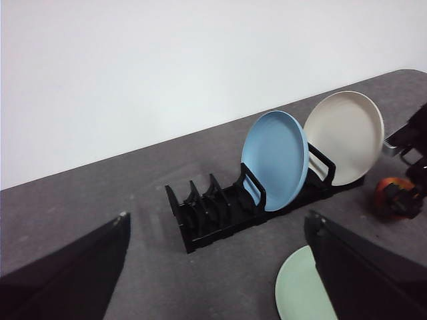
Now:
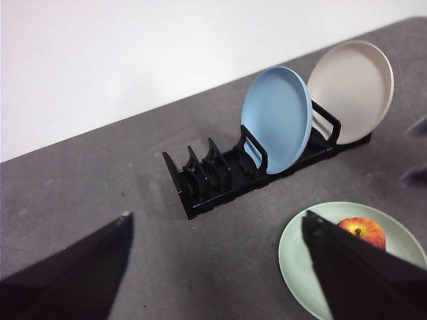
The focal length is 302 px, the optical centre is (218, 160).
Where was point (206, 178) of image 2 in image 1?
[206, 212]
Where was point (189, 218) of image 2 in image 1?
[188, 251]
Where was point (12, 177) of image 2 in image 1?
[15, 204]
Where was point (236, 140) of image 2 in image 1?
[236, 177]
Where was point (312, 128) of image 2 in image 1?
[308, 169]
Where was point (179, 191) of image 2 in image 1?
[180, 224]
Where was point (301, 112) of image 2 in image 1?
[298, 153]
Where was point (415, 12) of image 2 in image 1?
[406, 65]
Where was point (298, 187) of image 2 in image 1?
[295, 225]
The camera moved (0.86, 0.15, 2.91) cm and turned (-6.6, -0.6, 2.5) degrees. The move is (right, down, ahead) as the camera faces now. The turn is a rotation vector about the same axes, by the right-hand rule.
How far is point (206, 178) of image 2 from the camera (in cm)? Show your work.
Same point in image 1: (206, 212)
Lens distortion: small
Corrected for the turn = (206, 212) rotated by (6.6, 0.6, -2.5) degrees = (211, 177)
Shift in x = 211 − 206 = 5 px, too small to triangulate
Estimated depth ≈ 53.6 cm
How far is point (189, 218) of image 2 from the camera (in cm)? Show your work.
Same point in image 1: (188, 251)
Lens distortion: small
Corrected for the turn = (188, 251) rotated by (6.6, 0.6, -2.5) degrees = (195, 215)
Shift in x = 195 − 189 = 6 px, too small to triangulate
Estimated depth ≈ 56.4 cm
